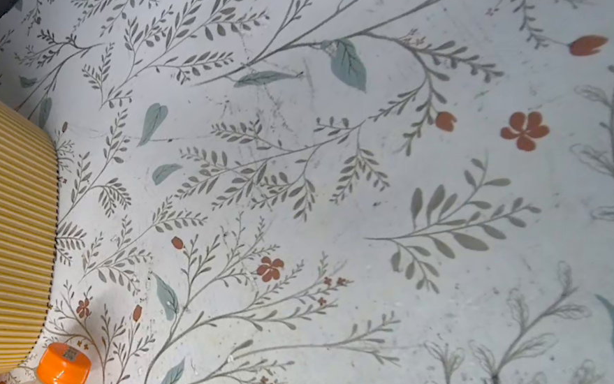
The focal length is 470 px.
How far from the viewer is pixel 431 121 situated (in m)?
0.265

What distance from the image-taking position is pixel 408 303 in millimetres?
242

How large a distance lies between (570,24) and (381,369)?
6.49 inches

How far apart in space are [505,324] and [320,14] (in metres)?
0.183

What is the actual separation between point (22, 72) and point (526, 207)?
15.23 inches

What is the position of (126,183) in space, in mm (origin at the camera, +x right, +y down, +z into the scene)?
(-126, -7, 314)

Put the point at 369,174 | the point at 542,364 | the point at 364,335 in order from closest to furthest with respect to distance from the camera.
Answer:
the point at 542,364
the point at 364,335
the point at 369,174

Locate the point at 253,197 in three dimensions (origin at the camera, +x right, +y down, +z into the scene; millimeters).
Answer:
(-33, 3, 281)

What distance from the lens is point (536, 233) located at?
238 mm

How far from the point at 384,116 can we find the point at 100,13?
246mm

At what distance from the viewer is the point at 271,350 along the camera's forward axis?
9.92 inches

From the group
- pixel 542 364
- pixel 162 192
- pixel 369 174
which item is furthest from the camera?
pixel 162 192

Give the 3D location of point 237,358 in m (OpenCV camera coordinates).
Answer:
(-0.038, 0.087, 0.256)

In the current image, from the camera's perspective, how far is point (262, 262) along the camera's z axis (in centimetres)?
26.8

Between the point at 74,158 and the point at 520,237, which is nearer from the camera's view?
the point at 520,237

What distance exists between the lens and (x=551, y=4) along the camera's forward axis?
0.265 m

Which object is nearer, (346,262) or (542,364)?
(542,364)

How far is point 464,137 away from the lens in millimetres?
258

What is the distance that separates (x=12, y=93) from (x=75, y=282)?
0.194 metres

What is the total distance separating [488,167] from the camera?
251 millimetres

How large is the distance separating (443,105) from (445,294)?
0.087m

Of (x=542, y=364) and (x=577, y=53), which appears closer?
(x=542, y=364)

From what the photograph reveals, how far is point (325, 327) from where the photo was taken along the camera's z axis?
0.248 metres
